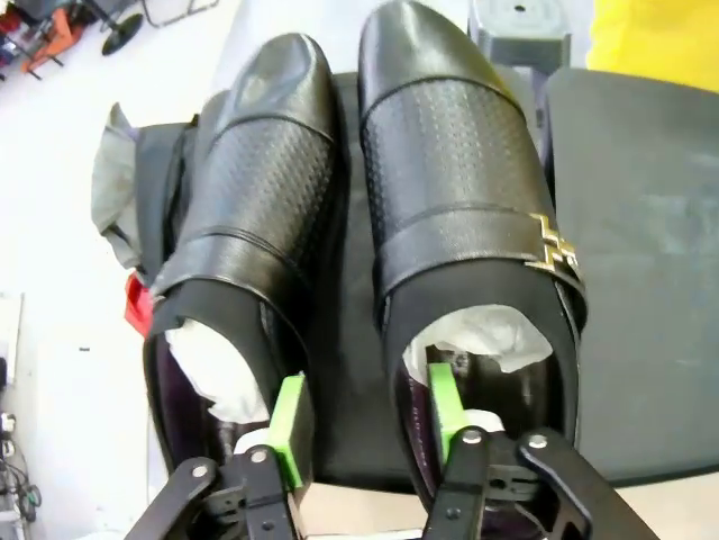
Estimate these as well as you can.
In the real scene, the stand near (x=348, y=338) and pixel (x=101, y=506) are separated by 72.1 inches, point to point.
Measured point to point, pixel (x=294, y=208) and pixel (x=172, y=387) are 4.2 inches apart.
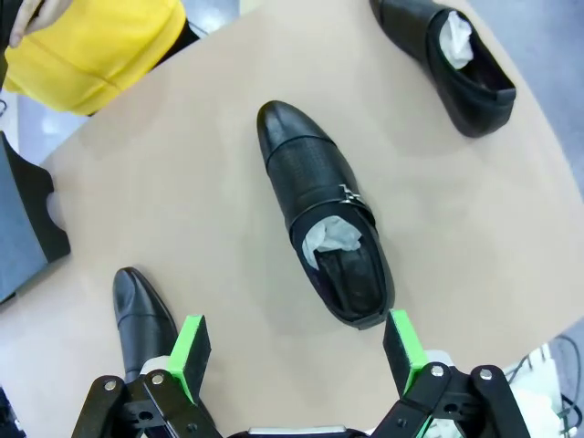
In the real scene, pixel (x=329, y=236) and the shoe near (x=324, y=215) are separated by 1.2 inches, point to point.
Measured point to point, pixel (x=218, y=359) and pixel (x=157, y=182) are 10.1 inches apart.
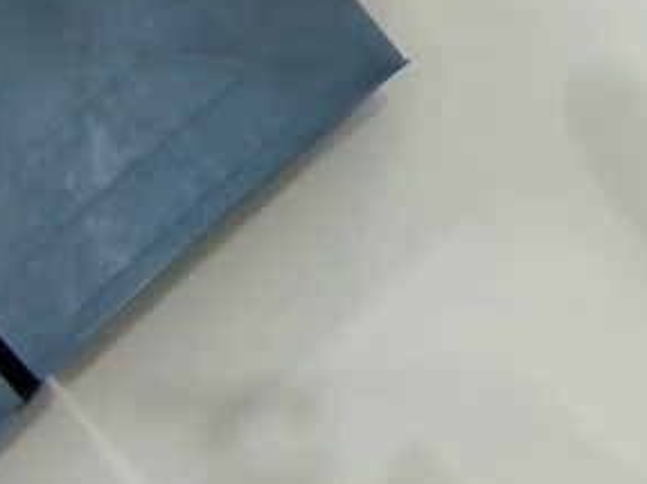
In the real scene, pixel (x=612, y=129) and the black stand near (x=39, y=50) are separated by 11.8 inches, point to point.
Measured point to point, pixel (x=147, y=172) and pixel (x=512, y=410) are 8.3 inches apart.
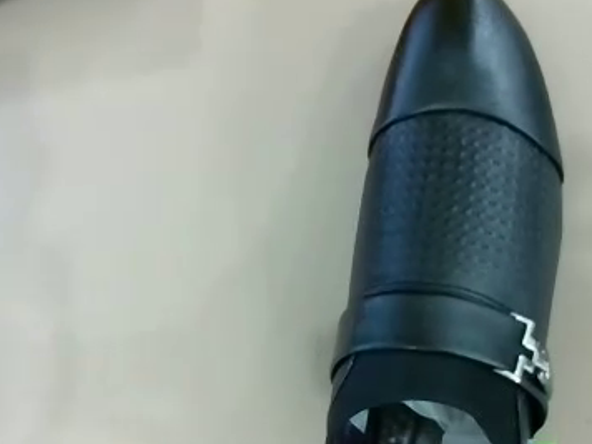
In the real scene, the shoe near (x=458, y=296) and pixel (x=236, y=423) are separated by 6.3 inches, point to point.
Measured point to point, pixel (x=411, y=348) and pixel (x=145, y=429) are 7.7 inches apart.
